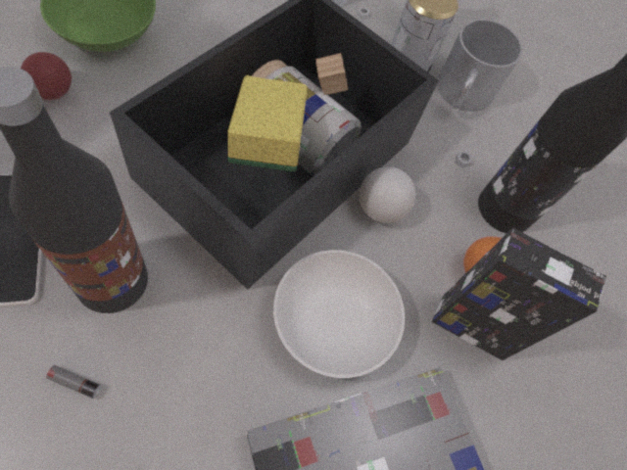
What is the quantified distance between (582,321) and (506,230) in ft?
0.45

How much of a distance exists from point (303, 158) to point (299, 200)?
120 mm

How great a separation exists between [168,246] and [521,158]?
15.96 inches

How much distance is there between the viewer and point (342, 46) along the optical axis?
2.177 feet

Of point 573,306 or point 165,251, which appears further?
point 165,251

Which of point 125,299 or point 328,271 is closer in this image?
point 125,299

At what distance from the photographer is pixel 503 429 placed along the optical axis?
0.56 meters

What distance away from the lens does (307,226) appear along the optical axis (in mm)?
596

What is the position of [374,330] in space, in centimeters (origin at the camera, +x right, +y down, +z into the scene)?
(6.7, 10.4, 57.4)

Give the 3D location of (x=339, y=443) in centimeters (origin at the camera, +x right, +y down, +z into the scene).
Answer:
(2.5, 19.7, 49.8)

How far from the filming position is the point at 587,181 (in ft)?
2.37

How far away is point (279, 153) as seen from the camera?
511 mm

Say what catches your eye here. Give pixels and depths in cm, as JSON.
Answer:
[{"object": "bowl", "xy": [99, 22], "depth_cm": 72.6}, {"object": "sponge", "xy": [267, 123], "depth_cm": 51.2}]

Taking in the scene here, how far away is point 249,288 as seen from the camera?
1.924 ft

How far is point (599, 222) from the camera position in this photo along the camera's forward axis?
2.275ft

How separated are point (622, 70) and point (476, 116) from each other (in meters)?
0.29

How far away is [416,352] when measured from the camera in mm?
580

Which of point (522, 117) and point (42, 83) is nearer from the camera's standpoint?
point (42, 83)
